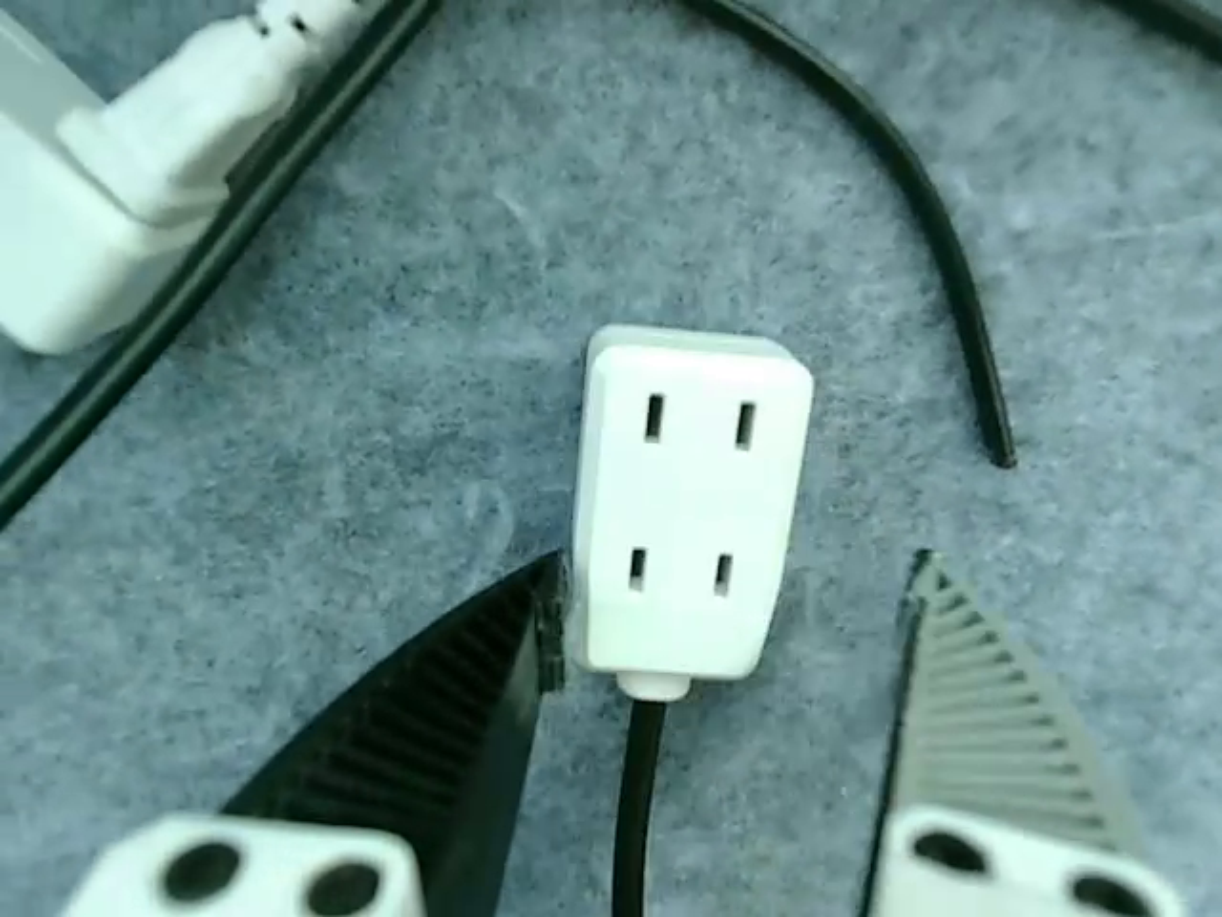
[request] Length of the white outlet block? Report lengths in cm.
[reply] 5.2 cm
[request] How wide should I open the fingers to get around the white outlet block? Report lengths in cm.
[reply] 2.9 cm
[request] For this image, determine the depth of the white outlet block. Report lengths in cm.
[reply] 11.4 cm
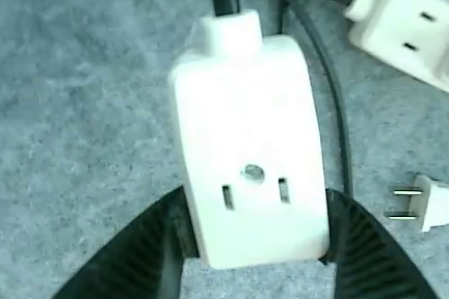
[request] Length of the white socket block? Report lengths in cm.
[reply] 5.8 cm
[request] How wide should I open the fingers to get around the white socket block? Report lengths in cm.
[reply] 3.1 cm
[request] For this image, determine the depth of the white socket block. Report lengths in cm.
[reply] 10.3 cm
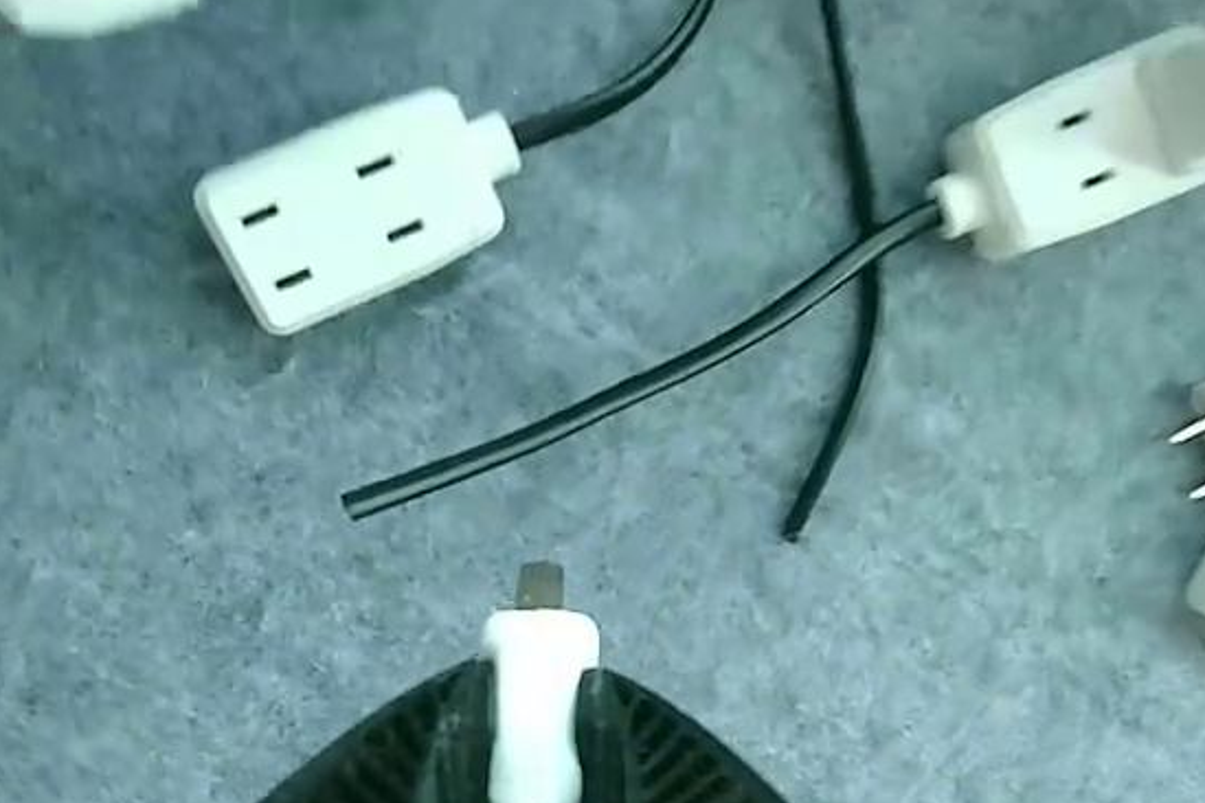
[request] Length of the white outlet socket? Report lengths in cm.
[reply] 5.3 cm
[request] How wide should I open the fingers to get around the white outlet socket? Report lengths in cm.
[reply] 3.0 cm
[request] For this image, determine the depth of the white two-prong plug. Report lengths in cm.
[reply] 12.1 cm
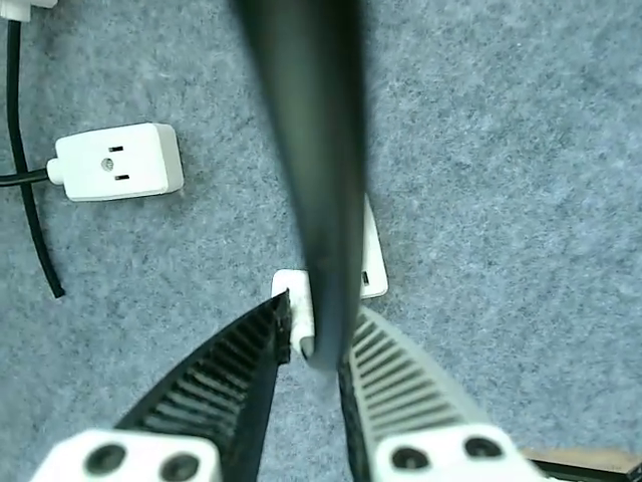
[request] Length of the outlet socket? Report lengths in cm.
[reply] 5.6 cm
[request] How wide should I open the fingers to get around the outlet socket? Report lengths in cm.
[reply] 2.9 cm
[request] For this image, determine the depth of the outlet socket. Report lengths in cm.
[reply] 18.8 cm
